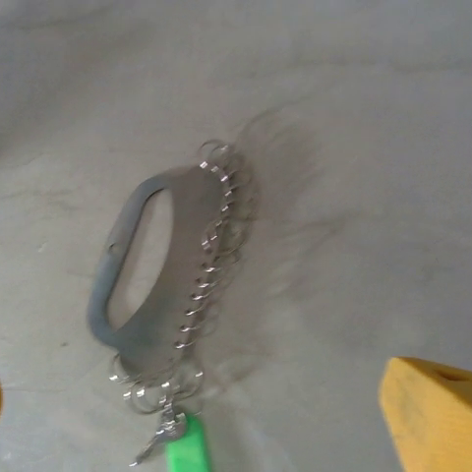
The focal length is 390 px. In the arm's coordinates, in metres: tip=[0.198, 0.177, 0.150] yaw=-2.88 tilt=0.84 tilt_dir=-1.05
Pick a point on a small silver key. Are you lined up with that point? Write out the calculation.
Small silver key: at (153, 444)
Where the gripper would land if lowered straight down: (258, 378)
Offset right in the picture ≈ -0.064 m
Offset up in the picture ≈ -0.037 m
Picture right, in the arm's axes = (cos(yaw), sin(yaw)) = (cos(-2.88), sin(-2.88)) = (-0.966, -0.259)
Picture up, in the arm's axes = (-sin(yaw), cos(yaw)) = (0.259, -0.966)
Move = offset right × picture right + offset up × picture up = -0.064 × (-0.966, -0.259) + (-0.037) × (0.259, -0.966) = (0.052, 0.052) m
Target = tip + move = (0.198, 0.177) + (0.052, 0.052) = (0.250, 0.229) m
Distance to move = √(0.052² + 0.052²) = 0.074 m
Lined up (within 0.02 m)? 0.074 ≥ 0.02, so no
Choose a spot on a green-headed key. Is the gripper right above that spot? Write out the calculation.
Green-headed key: at (191, 449)
Where the gripper would land if lowered straight down: (258, 378)
Offset right in the picture ≈ -0.040 m
Offset up in the picture ≈ -0.038 m
Picture right, in the arm's axes = (cos(yaw), sin(yaw)) = (cos(-2.88), sin(-2.88)) = (-0.966, -0.259)
Picture up, in the arm's axes = (-sin(yaw), cos(yaw)) = (0.259, -0.966)
Move = offset right × picture right + offset up × picture up = -0.040 × (-0.966, -0.259) + (-0.038) × (0.259, -0.966) = (0.029, 0.047) m
Target = tip + move = (0.198, 0.177) + (0.029, 0.047) = (0.227, 0.224) m
Distance to move = √(0.029² + 0.047²) = 0.055 m
Lined up (within 0.02 m)? 0.055 ≥ 0.02, so no
